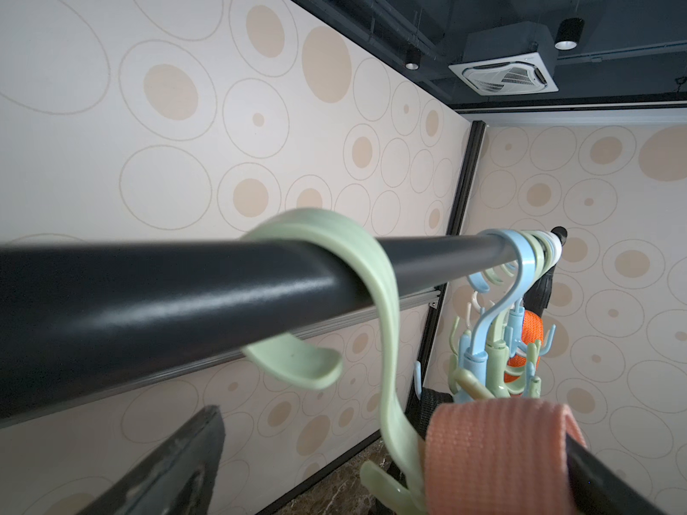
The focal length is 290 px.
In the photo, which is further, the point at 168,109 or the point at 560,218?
the point at 560,218

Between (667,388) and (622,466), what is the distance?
0.690 ft

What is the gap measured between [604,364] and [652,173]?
419 millimetres

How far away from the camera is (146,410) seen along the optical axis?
473mm

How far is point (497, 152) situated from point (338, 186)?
53.5 cm

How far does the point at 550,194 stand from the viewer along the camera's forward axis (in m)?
0.71

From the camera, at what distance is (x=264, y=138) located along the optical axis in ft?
1.53

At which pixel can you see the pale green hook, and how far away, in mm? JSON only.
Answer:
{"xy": [385, 312], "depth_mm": 77}

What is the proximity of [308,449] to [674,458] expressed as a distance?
0.82 m

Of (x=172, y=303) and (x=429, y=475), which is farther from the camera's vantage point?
(x=429, y=475)

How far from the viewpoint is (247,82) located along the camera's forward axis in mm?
429

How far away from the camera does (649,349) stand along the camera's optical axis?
58.0cm

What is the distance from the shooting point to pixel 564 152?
0.68 meters

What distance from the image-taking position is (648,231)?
572 mm

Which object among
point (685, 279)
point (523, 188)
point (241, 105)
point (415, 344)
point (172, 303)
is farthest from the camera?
point (415, 344)

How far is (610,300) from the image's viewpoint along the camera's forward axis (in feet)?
2.06

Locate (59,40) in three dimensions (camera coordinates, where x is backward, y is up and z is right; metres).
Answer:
(-0.312, 0.205, -0.283)

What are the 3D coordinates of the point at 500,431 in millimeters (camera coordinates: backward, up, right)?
(-77, -46, 44)
